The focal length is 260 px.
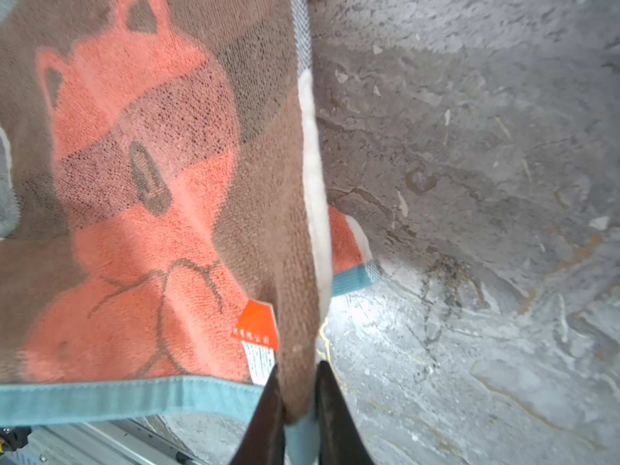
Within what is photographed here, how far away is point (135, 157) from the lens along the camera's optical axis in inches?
6.20

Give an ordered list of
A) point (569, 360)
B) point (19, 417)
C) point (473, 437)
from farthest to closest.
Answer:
point (473, 437)
point (569, 360)
point (19, 417)

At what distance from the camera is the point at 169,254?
0.150 m

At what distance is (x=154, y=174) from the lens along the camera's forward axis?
15.4cm

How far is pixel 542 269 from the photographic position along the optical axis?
12.5 cm

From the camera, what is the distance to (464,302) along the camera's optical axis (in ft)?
0.452

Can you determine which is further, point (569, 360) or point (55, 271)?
point (55, 271)

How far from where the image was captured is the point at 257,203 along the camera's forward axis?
12.2cm

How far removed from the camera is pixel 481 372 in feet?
0.469

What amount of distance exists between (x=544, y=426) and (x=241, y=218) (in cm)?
18.6

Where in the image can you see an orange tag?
[258,326]

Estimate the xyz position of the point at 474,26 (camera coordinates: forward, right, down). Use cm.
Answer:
(11.2, 7.1, -8.3)

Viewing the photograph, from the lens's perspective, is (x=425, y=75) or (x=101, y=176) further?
(x=101, y=176)

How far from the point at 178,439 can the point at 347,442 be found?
0.233 meters

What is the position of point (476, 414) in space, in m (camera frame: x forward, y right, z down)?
(0.148, 0.092, 0.095)

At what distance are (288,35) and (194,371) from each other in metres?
0.154

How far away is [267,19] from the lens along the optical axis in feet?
0.393

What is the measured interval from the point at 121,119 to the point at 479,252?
0.215 metres
